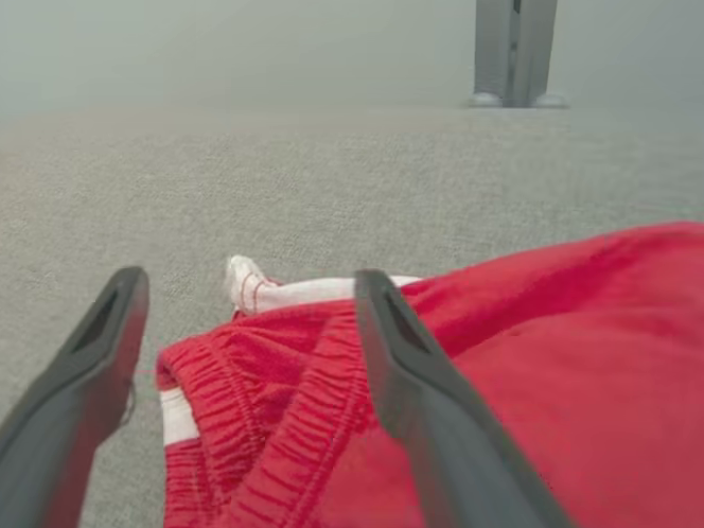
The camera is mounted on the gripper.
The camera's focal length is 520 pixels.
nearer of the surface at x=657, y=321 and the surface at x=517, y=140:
The surface at x=657, y=321
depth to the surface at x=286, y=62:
66.4 cm
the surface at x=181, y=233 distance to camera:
26.9 cm
